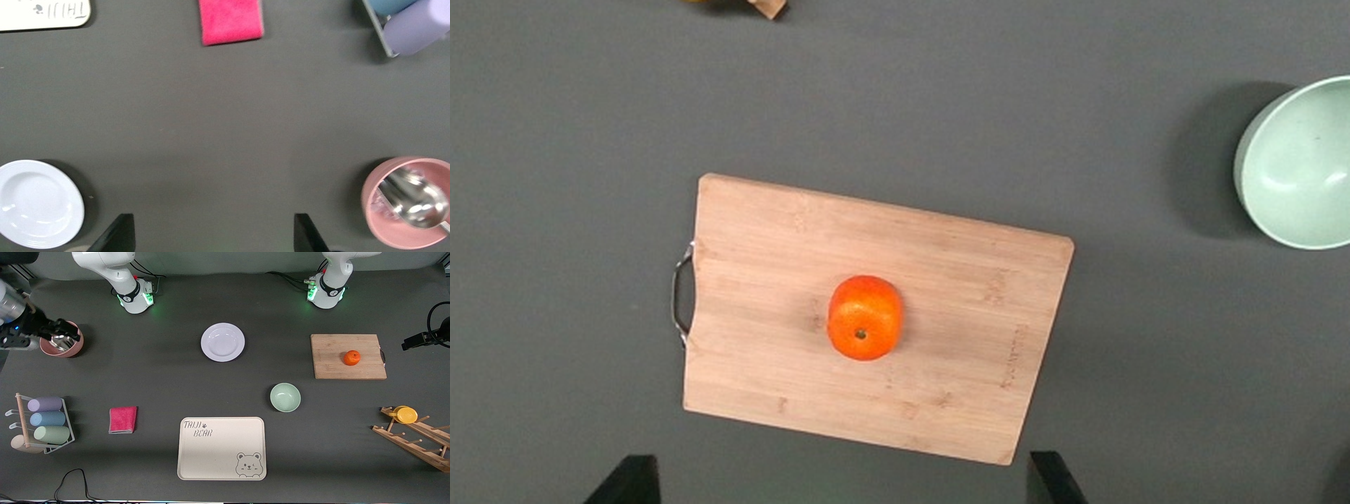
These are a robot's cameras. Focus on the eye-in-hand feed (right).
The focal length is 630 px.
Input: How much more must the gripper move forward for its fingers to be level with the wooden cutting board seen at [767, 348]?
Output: Along the gripper's pointing direction, the wooden cutting board seen at [767, 348] lies ahead of the fingertips by 42.4 cm.
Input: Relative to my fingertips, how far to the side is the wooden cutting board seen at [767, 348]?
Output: Lining my fingers up with the wooden cutting board seen at [767, 348] takes a sideways move of 10.1 cm to the left.
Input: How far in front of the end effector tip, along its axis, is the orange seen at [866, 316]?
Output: The forward offset of the orange seen at [866, 316] from the gripper's fingertips along the approach axis is 34.6 cm.
